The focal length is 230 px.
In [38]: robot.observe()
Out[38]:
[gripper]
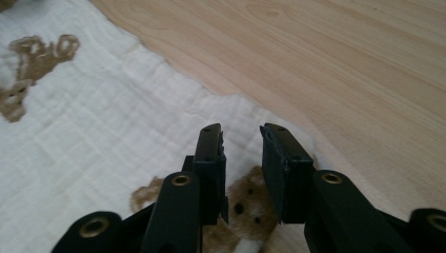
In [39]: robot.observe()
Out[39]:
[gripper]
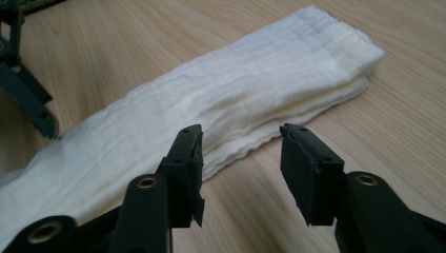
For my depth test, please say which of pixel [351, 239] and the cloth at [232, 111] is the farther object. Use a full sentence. Between the cloth at [232, 111] and pixel [351, 239], the one that lies farther from the camera is the cloth at [232, 111].
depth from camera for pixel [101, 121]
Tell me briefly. Pixel [101, 121] sits 13.1 centimetres from the camera.
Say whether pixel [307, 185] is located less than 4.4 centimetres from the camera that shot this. No
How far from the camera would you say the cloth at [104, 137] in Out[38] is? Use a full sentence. The distance between the camera and the cloth at [104, 137] in Out[38] comes out to 14.0 centimetres.
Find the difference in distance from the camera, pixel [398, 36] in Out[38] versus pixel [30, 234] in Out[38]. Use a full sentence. The depth offset of pixel [398, 36] in Out[38] relative to pixel [30, 234] in Out[38] is 4.5 centimetres.
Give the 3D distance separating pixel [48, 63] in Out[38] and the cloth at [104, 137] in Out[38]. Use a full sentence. A string stretched from pixel [48, 63] in Out[38] to the cloth at [104, 137] in Out[38] would measure 9.1 centimetres.
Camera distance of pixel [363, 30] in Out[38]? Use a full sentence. From where the picture was taken, pixel [363, 30] in Out[38] is about 16.7 centimetres away.
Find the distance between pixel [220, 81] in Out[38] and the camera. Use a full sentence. From where the picture was taken, pixel [220, 81] in Out[38] is about 15.4 centimetres away.
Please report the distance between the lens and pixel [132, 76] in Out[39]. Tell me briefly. The depth at pixel [132, 76] in Out[39] is 17.6 centimetres.
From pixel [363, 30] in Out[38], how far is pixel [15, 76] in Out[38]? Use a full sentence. The distance from pixel [363, 30] in Out[38] to pixel [15, 76] in Out[38] is 26.3 centimetres.
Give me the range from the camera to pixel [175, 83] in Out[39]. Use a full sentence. The image puts pixel [175, 83] in Out[39] at a depth of 13.8 centimetres.
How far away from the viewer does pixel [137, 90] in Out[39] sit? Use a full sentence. The distance between the lens and pixel [137, 90] in Out[39] is 14.0 centimetres.
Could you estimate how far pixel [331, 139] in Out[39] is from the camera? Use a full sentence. The image puts pixel [331, 139] in Out[39] at a depth of 13.0 centimetres.
